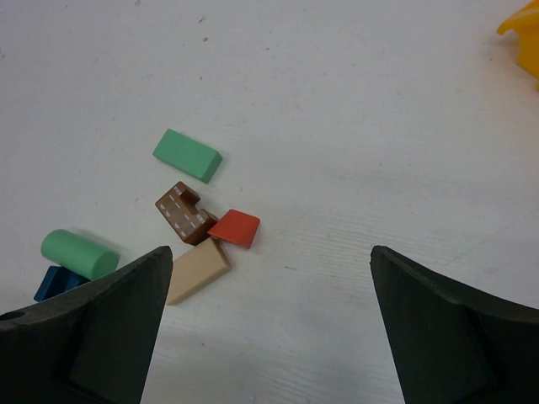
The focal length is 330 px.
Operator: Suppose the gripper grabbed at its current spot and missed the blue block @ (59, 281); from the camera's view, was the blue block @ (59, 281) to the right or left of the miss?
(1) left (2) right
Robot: 1
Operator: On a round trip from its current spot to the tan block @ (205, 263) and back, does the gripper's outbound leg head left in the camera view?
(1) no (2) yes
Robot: 2
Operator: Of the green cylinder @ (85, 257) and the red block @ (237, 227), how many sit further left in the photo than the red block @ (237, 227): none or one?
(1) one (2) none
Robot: 1
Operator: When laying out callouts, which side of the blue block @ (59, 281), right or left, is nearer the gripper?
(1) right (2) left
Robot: 1
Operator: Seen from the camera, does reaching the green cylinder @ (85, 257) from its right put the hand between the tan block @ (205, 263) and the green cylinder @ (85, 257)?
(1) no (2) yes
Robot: 2
